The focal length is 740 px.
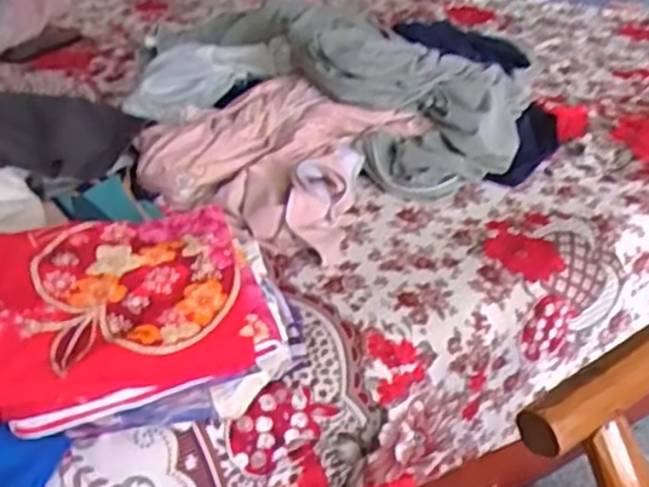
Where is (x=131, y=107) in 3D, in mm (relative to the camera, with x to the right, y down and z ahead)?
(-266, -188, 1019)

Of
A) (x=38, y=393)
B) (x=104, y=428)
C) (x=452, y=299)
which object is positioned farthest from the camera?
(x=452, y=299)

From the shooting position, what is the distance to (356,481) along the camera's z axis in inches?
27.79

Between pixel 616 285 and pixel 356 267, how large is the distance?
0.970 ft

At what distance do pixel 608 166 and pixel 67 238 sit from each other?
2.181 ft

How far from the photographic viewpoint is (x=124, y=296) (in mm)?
585

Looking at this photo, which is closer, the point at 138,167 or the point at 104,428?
the point at 104,428

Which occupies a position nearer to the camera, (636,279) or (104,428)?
(104,428)

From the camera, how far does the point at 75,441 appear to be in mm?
583

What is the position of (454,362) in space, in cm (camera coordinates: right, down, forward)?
(12.6, 11.6, 71.2)

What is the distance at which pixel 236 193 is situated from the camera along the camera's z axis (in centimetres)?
83.2

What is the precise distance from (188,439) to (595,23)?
3.731 feet

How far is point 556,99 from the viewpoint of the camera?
1116mm

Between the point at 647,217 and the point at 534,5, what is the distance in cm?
76.7

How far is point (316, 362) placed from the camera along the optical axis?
2.172 ft

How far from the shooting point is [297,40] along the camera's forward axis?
1.032m

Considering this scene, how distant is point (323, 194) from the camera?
32.70 inches

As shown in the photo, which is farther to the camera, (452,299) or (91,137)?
(91,137)

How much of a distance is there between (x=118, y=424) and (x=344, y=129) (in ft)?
1.575

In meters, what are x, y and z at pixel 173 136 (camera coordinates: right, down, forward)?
(-0.177, -0.126, 0.867)

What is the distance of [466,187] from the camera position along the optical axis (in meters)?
0.894

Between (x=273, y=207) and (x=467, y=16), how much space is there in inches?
32.93

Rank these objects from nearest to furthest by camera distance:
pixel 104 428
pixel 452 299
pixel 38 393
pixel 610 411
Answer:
pixel 610 411, pixel 38 393, pixel 104 428, pixel 452 299
